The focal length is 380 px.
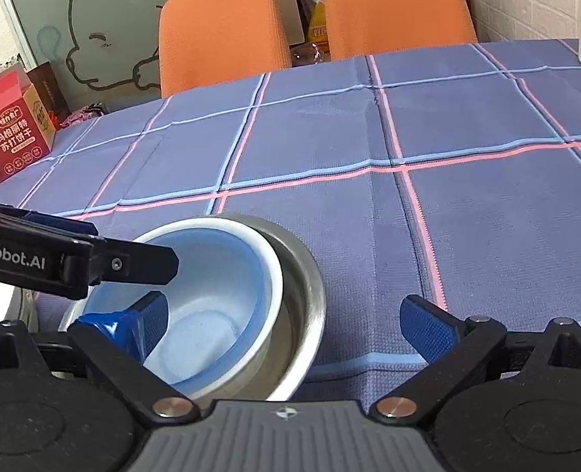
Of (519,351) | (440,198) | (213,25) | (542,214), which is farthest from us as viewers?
(213,25)

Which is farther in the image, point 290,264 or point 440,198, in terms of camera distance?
point 440,198

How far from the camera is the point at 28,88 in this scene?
0.50 metres

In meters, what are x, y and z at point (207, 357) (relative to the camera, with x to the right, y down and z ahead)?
(-0.044, 0.066, 0.195)

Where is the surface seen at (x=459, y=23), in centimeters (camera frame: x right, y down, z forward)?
(41.3, -50.6, 75.4)

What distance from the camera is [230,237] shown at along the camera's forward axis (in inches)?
6.89

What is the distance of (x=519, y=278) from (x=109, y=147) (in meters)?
0.48

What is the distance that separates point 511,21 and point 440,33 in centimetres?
21.9

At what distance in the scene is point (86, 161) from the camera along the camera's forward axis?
44.5 cm

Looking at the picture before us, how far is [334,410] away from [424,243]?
7.03 inches

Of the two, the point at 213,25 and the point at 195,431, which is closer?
the point at 195,431

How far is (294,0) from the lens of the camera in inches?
39.93

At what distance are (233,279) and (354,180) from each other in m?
0.14

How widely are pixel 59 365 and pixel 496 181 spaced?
10.60 inches

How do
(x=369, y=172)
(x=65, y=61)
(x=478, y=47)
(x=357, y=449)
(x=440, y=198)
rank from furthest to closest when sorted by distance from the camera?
1. (x=65, y=61)
2. (x=478, y=47)
3. (x=369, y=172)
4. (x=440, y=198)
5. (x=357, y=449)

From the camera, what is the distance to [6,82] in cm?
44.5

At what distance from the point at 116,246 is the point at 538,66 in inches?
18.60

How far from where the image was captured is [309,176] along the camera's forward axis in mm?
299

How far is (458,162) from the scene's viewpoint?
0.876ft

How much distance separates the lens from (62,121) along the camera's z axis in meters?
1.49

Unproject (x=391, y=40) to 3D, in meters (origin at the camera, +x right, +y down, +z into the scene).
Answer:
(0.244, -0.462, 0.805)

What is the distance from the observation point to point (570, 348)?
0.07 metres

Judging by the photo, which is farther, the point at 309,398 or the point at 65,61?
the point at 65,61
